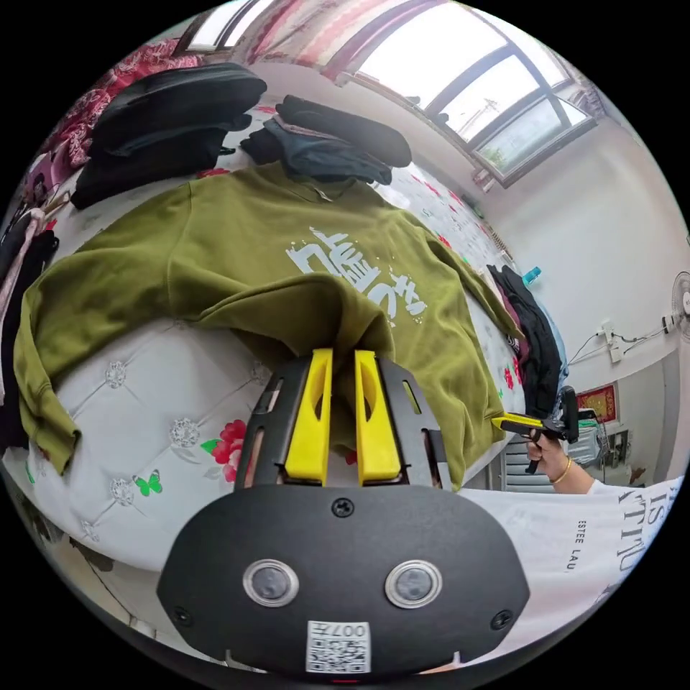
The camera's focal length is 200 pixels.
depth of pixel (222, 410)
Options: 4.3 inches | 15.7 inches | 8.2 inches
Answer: 8.2 inches
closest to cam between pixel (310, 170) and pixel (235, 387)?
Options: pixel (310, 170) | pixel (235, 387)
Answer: pixel (235, 387)
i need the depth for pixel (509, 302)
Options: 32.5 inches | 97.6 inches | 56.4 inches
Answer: 32.5 inches
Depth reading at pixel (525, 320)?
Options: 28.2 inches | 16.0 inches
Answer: 28.2 inches
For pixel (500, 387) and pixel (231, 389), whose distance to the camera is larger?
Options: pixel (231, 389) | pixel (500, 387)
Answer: pixel (500, 387)
